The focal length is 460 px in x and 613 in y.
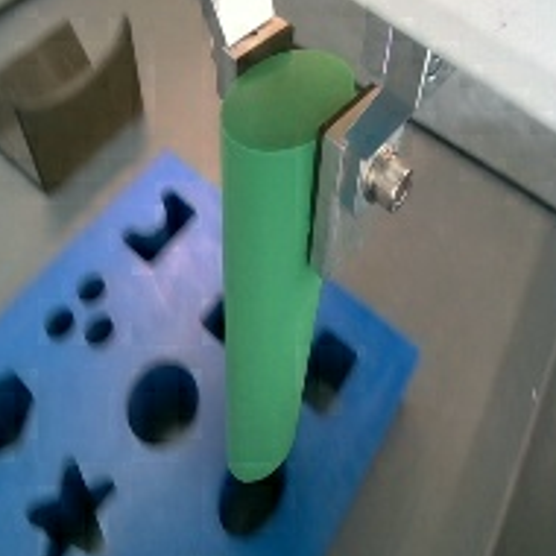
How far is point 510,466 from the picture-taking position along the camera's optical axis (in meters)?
0.315

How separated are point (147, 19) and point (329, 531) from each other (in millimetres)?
487

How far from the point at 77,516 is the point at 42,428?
46mm

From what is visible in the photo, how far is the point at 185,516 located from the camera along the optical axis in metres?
0.241

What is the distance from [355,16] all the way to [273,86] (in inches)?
16.48

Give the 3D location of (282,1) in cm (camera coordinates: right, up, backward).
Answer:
(0.5, 23.8, -53.5)

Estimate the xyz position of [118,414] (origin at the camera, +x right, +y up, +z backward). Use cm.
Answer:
(-9.4, -6.0, -26.5)

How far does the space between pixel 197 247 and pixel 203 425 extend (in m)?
0.103

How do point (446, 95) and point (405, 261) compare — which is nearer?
point (405, 261)

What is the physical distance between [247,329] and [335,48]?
411 millimetres

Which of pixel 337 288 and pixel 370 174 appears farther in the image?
pixel 337 288

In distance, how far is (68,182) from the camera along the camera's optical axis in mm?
418

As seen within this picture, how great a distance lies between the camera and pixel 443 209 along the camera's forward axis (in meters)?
0.426

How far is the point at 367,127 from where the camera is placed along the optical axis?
111 mm

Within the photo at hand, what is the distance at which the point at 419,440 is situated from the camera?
1.052 ft

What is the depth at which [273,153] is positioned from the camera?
11.3 cm

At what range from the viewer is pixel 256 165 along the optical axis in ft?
0.383

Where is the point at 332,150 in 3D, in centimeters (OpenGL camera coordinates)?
(1.3, 2.3, -11.1)

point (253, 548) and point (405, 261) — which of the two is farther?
point (405, 261)

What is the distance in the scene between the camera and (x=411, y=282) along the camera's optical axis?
1.263 ft

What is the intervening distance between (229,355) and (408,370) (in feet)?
0.509

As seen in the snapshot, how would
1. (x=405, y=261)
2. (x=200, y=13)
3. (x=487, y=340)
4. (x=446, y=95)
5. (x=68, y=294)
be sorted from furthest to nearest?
(x=200, y=13)
(x=446, y=95)
(x=405, y=261)
(x=487, y=340)
(x=68, y=294)

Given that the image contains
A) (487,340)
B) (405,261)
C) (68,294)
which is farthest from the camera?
(405,261)
